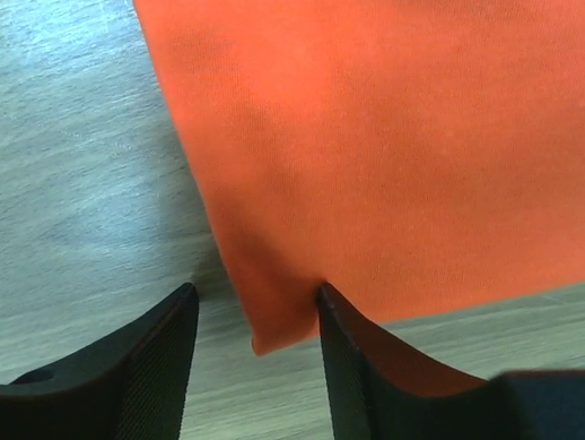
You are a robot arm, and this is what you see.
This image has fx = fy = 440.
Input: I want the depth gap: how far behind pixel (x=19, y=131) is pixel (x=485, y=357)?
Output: Around 5.5 cm deeper.
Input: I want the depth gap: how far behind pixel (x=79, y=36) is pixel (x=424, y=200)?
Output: Around 2.3 cm deeper.
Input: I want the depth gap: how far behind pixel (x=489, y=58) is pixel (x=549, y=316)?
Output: Around 4.7 cm deeper.
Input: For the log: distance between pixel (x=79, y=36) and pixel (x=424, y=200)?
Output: It's about 10.7 cm.
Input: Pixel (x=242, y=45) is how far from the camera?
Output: 11.6 cm or so.
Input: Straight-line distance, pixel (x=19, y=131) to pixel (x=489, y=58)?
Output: I'd say 13.2 cm.
